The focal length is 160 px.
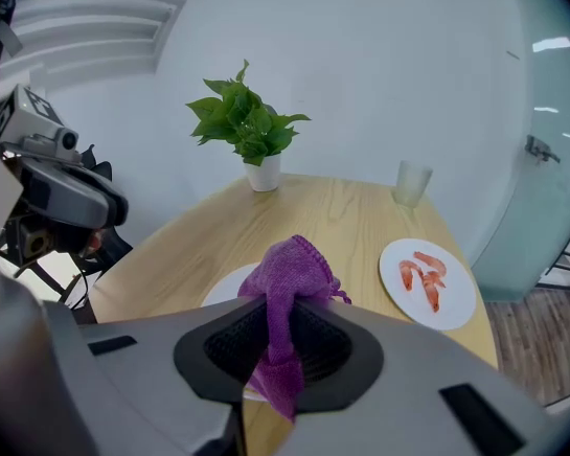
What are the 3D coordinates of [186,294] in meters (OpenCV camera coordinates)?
(-0.131, 0.090, 0.184)

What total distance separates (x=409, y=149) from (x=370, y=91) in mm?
296

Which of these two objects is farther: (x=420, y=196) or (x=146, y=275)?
(x=420, y=196)

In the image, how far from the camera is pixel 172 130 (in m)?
1.003

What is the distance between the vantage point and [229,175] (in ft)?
3.356

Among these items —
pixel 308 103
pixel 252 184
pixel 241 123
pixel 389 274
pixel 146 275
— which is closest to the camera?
pixel 389 274

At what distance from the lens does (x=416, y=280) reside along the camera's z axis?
169 millimetres

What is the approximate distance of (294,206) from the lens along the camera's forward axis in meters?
0.348

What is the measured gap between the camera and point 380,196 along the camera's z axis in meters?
0.367

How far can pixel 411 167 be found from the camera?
0.912 ft

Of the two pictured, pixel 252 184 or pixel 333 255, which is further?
pixel 252 184

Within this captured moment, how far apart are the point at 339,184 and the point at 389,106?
0.466 metres

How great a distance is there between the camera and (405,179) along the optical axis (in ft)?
0.974

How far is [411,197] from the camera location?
11.86 inches

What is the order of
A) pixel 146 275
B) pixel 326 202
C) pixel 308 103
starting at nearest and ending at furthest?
pixel 146 275 < pixel 326 202 < pixel 308 103

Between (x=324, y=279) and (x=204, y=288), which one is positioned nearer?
(x=324, y=279)

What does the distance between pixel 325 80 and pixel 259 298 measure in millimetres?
830

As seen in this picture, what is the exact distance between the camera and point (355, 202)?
349 mm

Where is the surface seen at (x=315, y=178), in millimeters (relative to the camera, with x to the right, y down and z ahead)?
(97, -158, 482)

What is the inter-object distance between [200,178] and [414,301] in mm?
1395

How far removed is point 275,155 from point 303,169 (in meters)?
0.475

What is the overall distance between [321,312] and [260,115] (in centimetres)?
37.1

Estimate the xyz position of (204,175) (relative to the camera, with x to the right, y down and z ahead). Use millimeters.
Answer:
(-630, -408, 1114)
